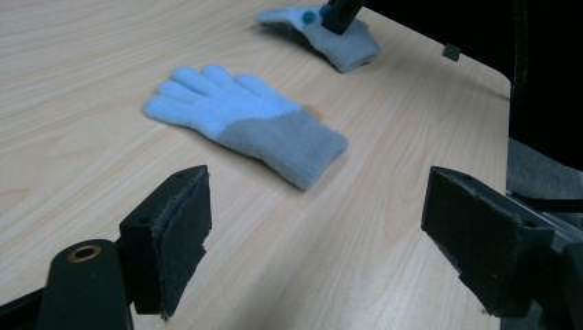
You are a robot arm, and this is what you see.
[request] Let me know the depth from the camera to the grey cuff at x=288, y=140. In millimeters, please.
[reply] Roughly 186 mm from the viewpoint.
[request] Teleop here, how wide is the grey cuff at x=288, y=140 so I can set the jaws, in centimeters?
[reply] I'd say 5.9 cm.
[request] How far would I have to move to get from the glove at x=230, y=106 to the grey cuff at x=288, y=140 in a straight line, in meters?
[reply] ~0.050 m
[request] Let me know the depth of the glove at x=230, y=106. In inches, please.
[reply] 8.1 in.
